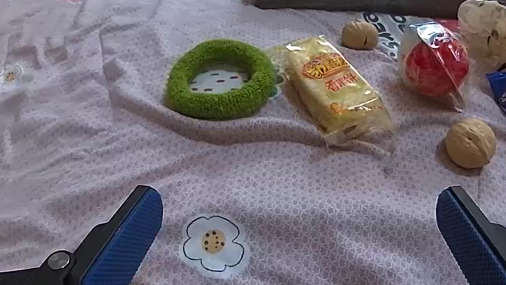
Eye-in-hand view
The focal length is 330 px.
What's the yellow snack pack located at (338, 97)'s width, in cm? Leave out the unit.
4.2
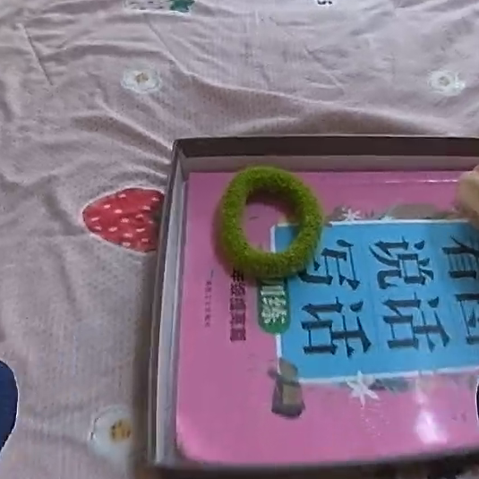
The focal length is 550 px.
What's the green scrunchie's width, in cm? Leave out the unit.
6.8
